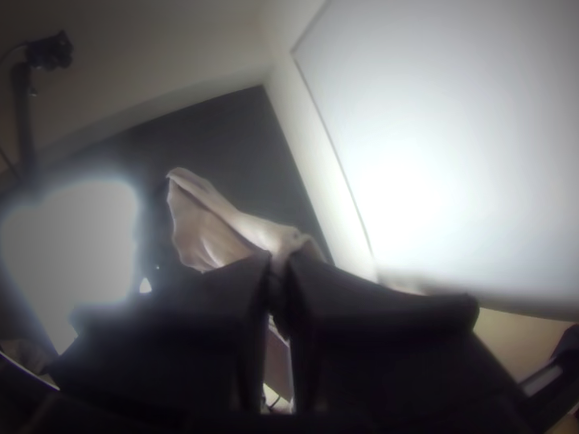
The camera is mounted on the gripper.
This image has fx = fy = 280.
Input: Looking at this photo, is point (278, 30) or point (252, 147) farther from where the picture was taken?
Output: point (252, 147)
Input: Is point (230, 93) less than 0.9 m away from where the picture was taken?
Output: No.
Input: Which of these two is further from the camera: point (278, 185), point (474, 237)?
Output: point (278, 185)
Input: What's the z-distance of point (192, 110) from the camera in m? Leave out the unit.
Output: 1.75
